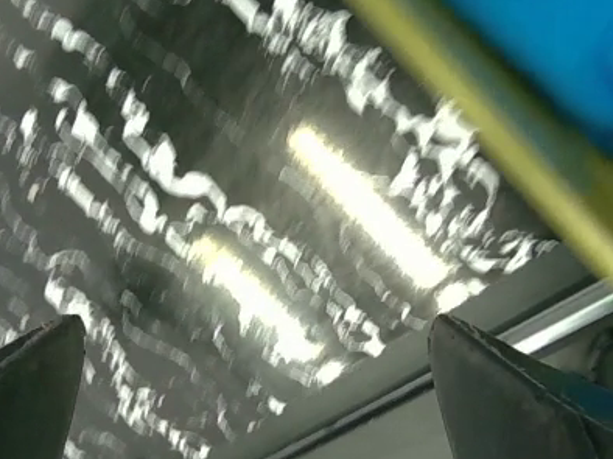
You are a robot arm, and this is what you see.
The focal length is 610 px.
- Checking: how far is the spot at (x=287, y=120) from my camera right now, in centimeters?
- Around 37.2 centimetres
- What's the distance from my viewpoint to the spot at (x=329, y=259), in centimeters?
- Around 40.6 centimetres
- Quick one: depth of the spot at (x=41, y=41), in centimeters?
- Around 39.3 centimetres
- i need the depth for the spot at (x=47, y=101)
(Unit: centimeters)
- Around 41.2 centimetres
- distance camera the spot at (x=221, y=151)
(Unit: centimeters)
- Around 39.3 centimetres
